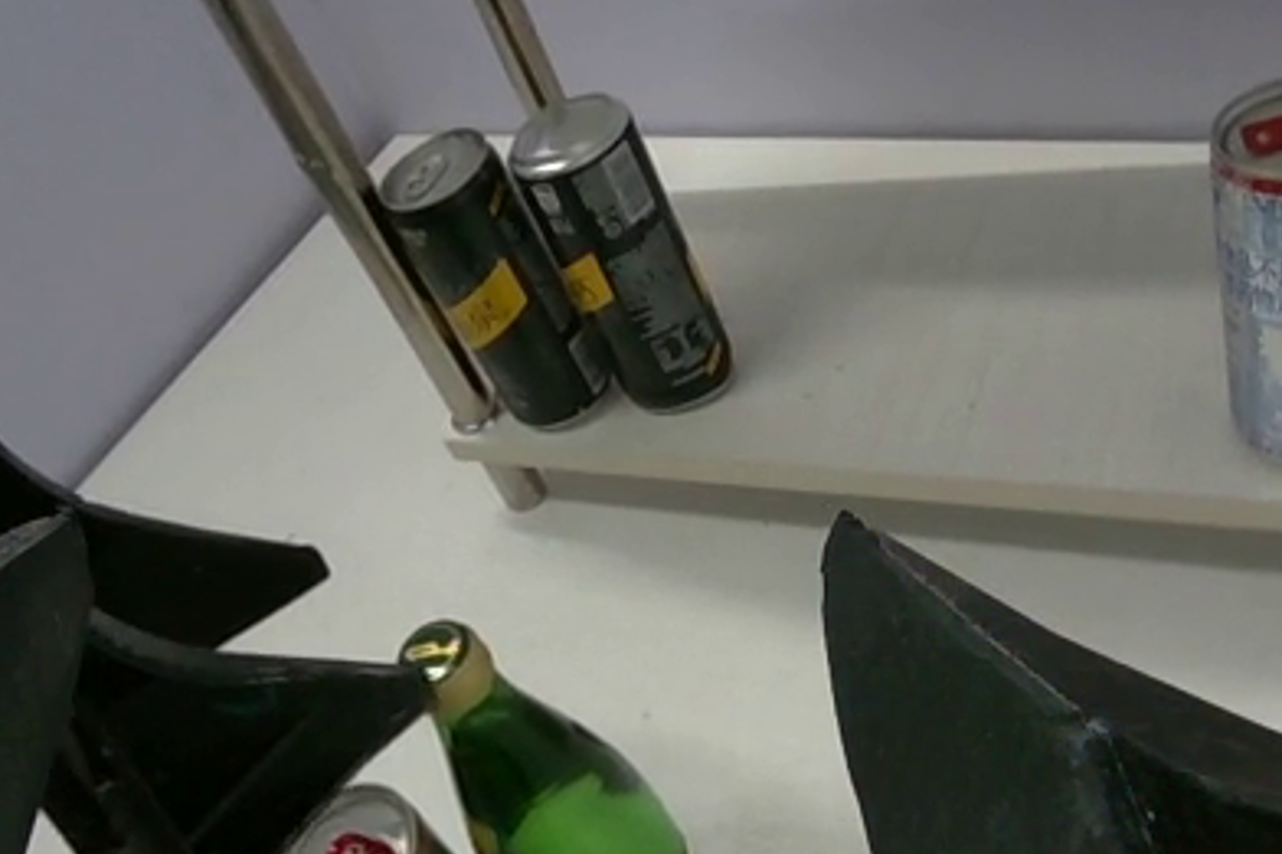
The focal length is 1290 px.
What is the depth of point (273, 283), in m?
1.00
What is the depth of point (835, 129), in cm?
81.9
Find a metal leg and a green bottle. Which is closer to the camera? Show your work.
Metal leg: pixel (240, 1), depth: about 50.9 cm
Green bottle: pixel (580, 845), depth: about 43.5 cm
Depths: 43.5 < 50.9
Closer to the camera: green bottle
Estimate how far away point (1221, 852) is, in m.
0.07
